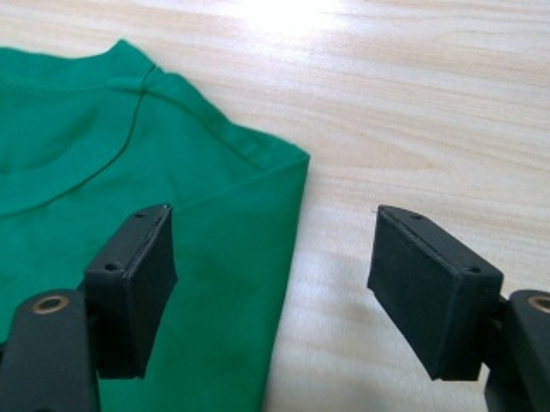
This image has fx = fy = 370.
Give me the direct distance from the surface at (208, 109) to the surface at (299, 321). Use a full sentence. A straight line from the surface at (208, 109) to the surface at (299, 321) would be 8.6 cm long.
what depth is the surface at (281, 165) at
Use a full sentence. The camera is separated from the surface at (281, 165) by 13.7 cm.
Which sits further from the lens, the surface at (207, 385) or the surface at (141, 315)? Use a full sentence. Depth comparison of the surface at (141, 315) and the surface at (207, 385): the farther is the surface at (207, 385).
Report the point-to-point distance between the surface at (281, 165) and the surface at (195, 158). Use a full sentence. The real-world distance between the surface at (281, 165) and the surface at (195, 158) is approximately 3.2 cm.
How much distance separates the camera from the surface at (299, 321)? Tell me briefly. The depth of the surface at (299, 321) is 12.3 cm.
